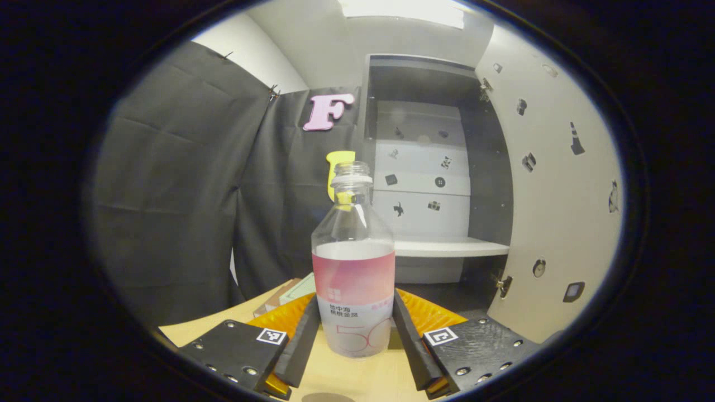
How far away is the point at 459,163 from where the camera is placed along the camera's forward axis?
24.03 inches

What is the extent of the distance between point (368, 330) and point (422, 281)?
0.586 m

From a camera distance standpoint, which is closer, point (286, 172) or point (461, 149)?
point (461, 149)

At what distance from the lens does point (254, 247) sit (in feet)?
3.025

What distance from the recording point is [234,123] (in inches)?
32.01

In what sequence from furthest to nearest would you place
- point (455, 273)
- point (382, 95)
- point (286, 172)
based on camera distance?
point (286, 172) > point (382, 95) > point (455, 273)

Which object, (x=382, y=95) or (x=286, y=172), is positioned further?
(x=286, y=172)

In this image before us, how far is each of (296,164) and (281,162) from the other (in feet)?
0.346

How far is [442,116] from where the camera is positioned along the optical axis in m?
0.638

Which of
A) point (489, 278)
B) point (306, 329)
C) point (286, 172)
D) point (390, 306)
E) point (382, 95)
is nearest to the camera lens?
point (306, 329)

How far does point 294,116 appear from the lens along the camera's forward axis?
1002 mm

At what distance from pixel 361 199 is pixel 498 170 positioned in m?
0.488

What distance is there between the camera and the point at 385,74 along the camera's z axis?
0.461 meters

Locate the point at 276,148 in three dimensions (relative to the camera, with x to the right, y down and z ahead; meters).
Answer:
(-0.493, -0.386, 0.972)

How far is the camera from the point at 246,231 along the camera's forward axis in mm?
926

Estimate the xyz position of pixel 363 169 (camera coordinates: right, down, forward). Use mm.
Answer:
(5, -26, 119)

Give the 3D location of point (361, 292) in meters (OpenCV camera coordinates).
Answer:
(0.003, 0.061, 0.095)

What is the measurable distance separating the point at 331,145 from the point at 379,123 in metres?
0.354

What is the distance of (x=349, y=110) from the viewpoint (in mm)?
972

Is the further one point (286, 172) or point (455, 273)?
point (286, 172)

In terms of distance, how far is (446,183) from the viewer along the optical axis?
2.015ft

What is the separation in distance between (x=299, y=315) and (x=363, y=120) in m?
0.398

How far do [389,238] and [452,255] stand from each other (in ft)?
1.015
